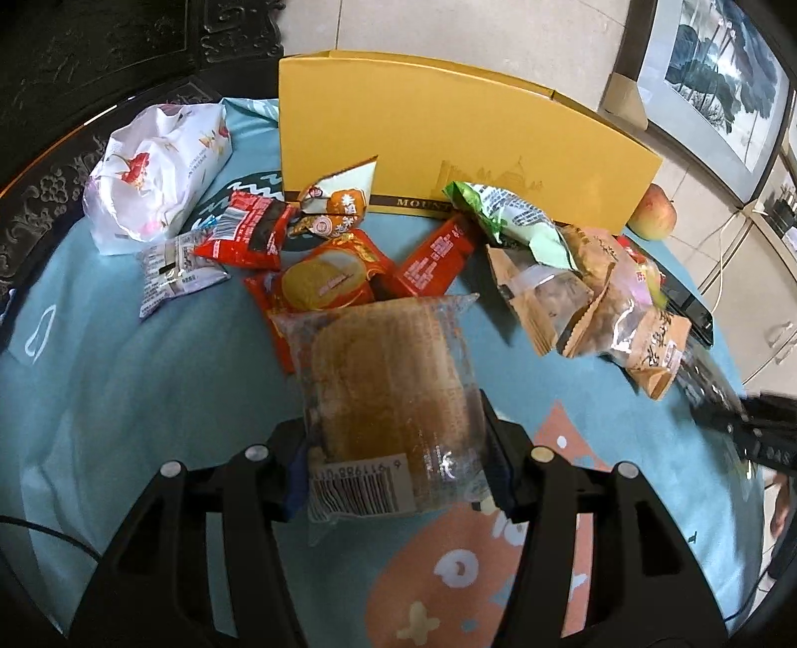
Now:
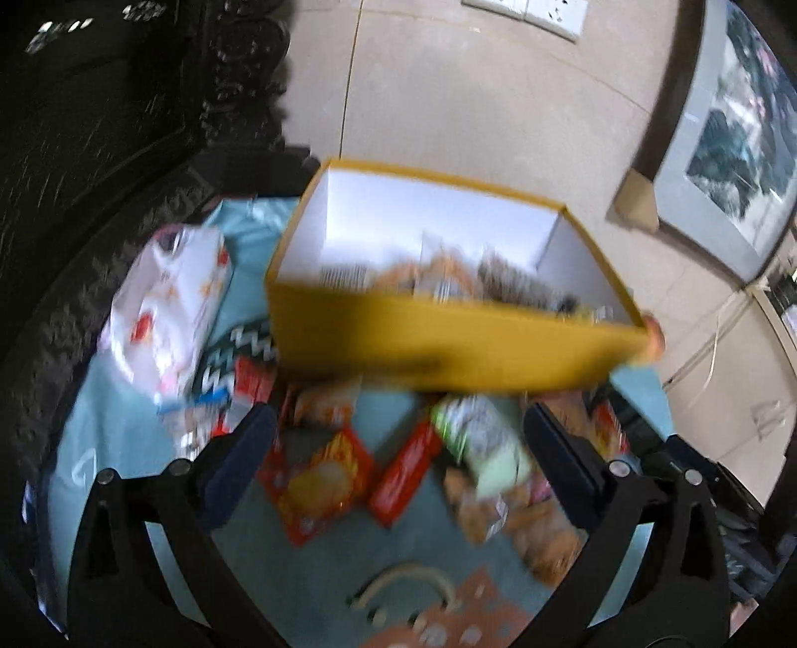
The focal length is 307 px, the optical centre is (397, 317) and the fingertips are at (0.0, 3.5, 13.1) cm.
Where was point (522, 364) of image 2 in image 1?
[543, 176]
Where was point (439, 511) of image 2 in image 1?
[483, 323]
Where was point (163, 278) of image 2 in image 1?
[162, 138]
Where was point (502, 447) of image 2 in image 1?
[545, 220]
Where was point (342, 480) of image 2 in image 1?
[355, 267]
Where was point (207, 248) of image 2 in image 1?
[210, 115]
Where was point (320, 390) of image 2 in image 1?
[326, 177]
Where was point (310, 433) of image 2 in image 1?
[312, 249]
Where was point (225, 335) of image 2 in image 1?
[221, 191]
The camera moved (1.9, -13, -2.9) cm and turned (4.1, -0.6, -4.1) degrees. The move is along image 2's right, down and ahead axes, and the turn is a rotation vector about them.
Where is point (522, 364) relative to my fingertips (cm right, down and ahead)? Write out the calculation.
In image 1: (543, 176)
Lens distortion: too large to triangulate
Estimated depth ≈ 23.1 cm
Right of the camera ≈ 10.1 cm
Down from the camera ≈ 3.8 cm
Offset = (right, down, depth) - fingertips = (10.1, 3.8, 23.1) - (0.0, 3.5, 13.1) = (10.1, 0.3, 10.0) cm
Would the fingertips close on that exact spot? no
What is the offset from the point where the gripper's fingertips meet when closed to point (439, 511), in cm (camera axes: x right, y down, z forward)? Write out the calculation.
In image 1: (483, 323)
Lens distortion: too large to triangulate
Estimated depth ≈ 20.4 cm
Right of the camera ≈ 3.3 cm
Down from the camera ≈ 15.1 cm
Offset = (right, down, depth) - fingertips = (3.3, 15.1, 20.4) - (0.0, 3.5, 13.1) = (3.3, 11.6, 7.3) cm
Would the fingertips close on that exact spot? no
